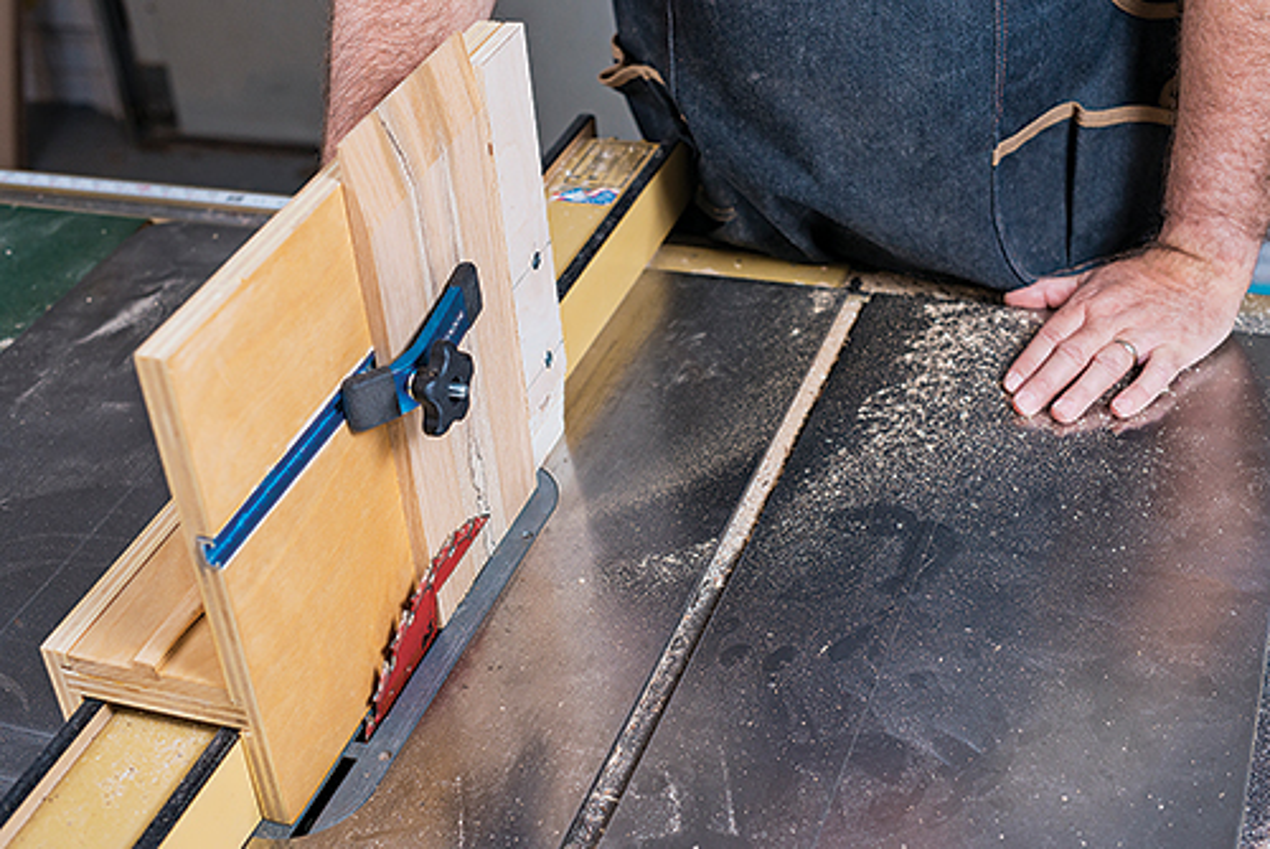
Operator: Estimate, in the real 3D scene, the distance from the blue clamp seen at (x=422, y=367) to the black clamp knob seen at (x=443, y=387). [centimeters] Just the number.
Robot: 1.6
Operator: I'd like the real length of the black clamp knob, please. [centimeters] Just the number.
Robot: 4.8
